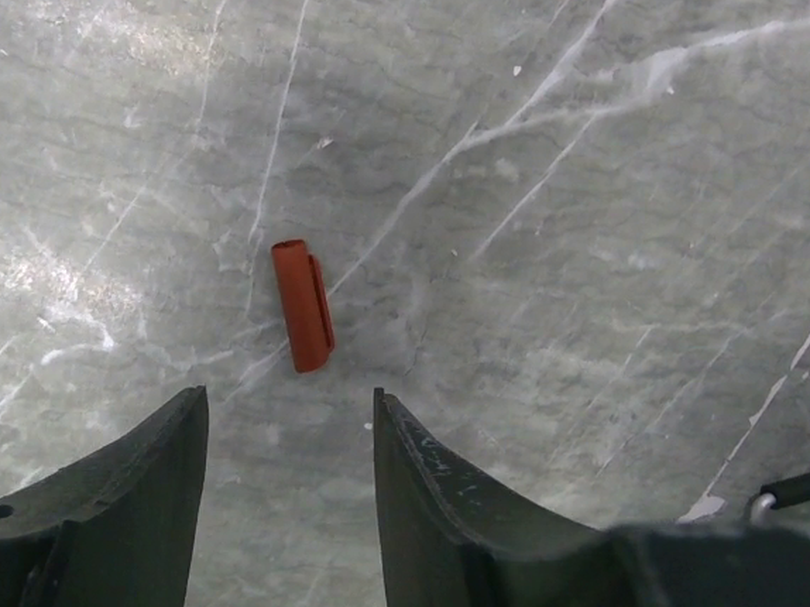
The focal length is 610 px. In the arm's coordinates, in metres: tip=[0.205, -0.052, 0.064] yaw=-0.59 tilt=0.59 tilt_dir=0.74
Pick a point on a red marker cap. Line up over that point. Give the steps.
Red marker cap: pixel (301, 305)
Where the gripper would land: (271, 330)
Error right in the picture ≈ 0.009 m
Error up in the picture ≈ 0.010 m
Picture right, in the arm's axes = (cos(yaw), sin(yaw)) = (cos(-0.59), sin(-0.59)) = (0.831, -0.556)
Picture up, in the arm's axes = (-sin(yaw), cos(yaw)) = (0.556, 0.831)
Move = error right × picture right + error up × picture up = 0.009 × (0.831, -0.556) + 0.010 × (0.556, 0.831) = (0.013, 0.003) m
Goal = tip + move = (0.205, -0.052) + (0.013, 0.003) = (0.218, -0.049) m
Distance to move = √(0.013² + 0.003²) = 0.013 m
Already lined up (within 0.02 m)? 0.013 < 0.02, so yes
